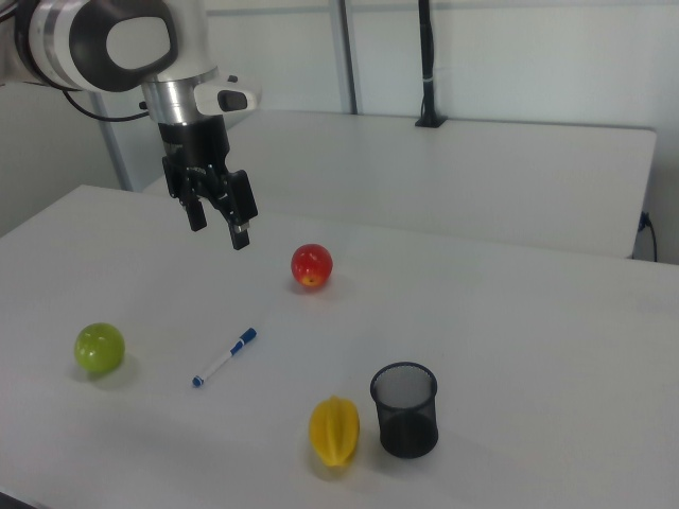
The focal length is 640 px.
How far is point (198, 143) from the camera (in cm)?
73.8
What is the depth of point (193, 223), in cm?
85.7
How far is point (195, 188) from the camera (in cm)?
80.3
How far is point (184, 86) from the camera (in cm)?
69.8
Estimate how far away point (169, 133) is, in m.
0.73
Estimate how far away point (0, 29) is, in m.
0.65
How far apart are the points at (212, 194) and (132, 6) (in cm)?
23.3
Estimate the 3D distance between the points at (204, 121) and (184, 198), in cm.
12.2
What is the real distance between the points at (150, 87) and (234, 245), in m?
0.21
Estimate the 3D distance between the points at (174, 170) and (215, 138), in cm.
10.5
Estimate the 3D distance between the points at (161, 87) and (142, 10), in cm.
9.3
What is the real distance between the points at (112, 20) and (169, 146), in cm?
17.5
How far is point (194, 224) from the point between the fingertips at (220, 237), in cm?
4.5
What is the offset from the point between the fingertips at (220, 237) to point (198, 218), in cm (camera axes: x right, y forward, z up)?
-3.2, 2.1, 2.5
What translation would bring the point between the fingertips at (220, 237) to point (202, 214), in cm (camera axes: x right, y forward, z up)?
-2.8, 2.3, 3.1
